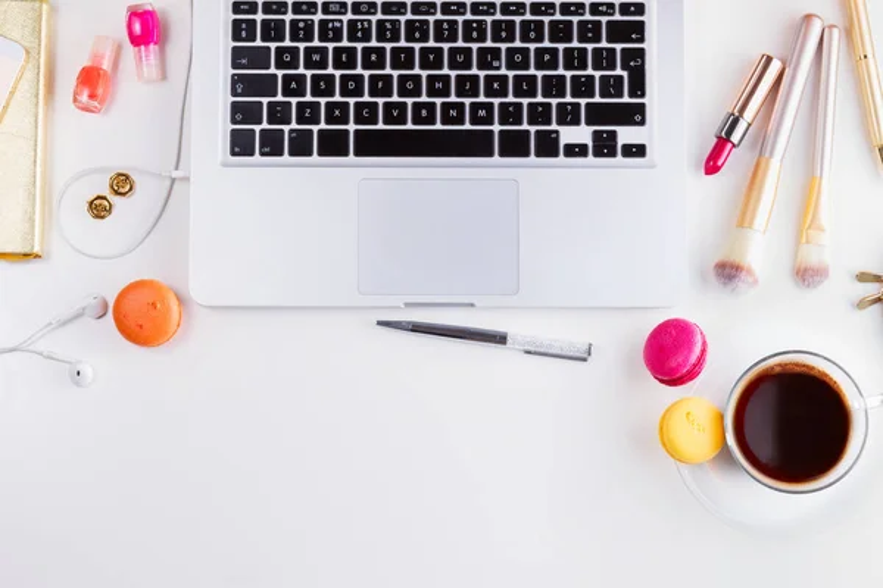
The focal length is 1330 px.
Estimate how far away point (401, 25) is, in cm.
87.0
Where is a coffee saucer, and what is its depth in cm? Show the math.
Location: (752, 494)
Edge pixels: (692, 393), (820, 528)
Size in pixels = √((820 − 692)² + (528 − 393)²) = 186 px
Physical size ≈ 12.2 cm
Distance from the camera = focal length × physical size ÷ size in pixels = 1330 × 12.2 ÷ 186 = 87.2 cm
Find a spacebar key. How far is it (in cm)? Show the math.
Location: (423, 143)
Edge pixels: (355, 143), (493, 143)
Size in pixels = 493 − 355 = 138 px
Physical size ≈ 9.0 cm
Distance from the camera = focal length × physical size ÷ size in pixels = 1330 × 9.0 ÷ 138 = 86.7 cm
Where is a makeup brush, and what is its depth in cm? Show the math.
Location: (770, 165)
Edge pixels: (732, 288), (814, 15)
Size in pixels = √((814 − 732)² + (288 − 15)²) = 285 px
Physical size ≈ 19.0 cm
Distance from the camera = focal length × physical size ÷ size in pixels = 1330 × 19.0 ÷ 285 = 88.7 cm
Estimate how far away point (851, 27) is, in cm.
89.8
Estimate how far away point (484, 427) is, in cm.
88.7
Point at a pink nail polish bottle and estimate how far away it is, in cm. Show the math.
Location: (96, 77)
Edge pixels: (86, 110), (109, 37)
Size in pixels = √((109 − 86)² + (110 − 37)²) = 77 px
Physical size ≈ 5.2 cm
Distance from the camera = focal length × physical size ÷ size in pixels = 1330 × 5.2 ÷ 77 = 89.8 cm
